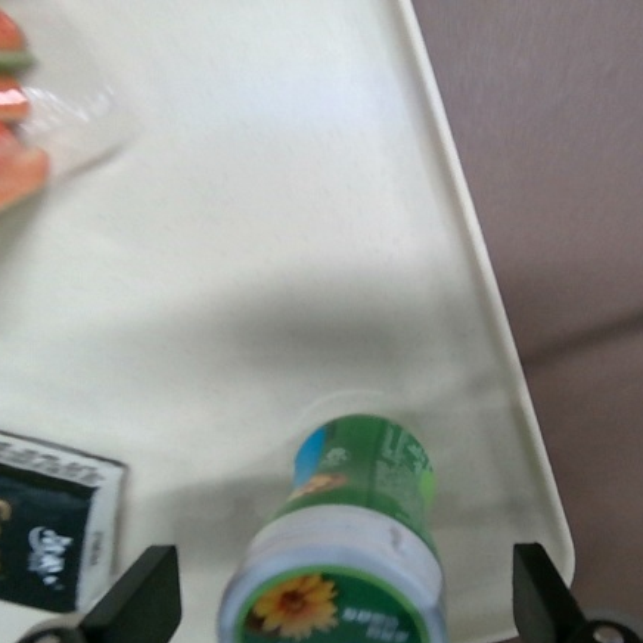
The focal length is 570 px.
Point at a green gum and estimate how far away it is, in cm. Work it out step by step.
Location: (345, 583)
Endpoints: (244, 561), (438, 561)
Apparent size = 438 - 244 = 194 px
Actual size: about 4.6 cm
Depth = focal length * actual size / apparent size = 570 * 4.6 / 194 = 13.5 cm
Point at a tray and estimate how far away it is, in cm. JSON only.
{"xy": [351, 221], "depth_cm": 18.4}
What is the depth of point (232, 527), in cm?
21.6
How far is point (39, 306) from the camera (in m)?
0.197
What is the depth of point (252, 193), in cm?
18.4
